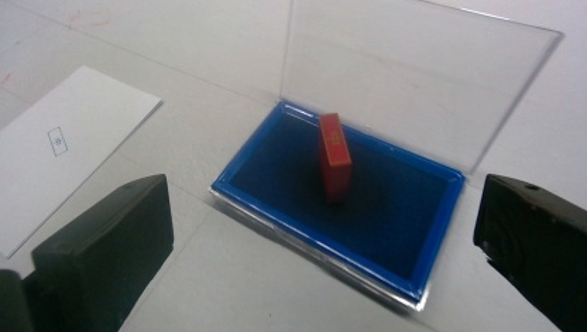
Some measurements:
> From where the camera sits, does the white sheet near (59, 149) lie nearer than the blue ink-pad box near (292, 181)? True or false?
False
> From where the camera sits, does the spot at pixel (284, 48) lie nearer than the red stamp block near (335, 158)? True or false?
False
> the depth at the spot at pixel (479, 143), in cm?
21.1
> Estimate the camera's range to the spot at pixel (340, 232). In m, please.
0.169
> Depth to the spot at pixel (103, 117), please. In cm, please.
25.1
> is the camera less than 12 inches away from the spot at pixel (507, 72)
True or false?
True
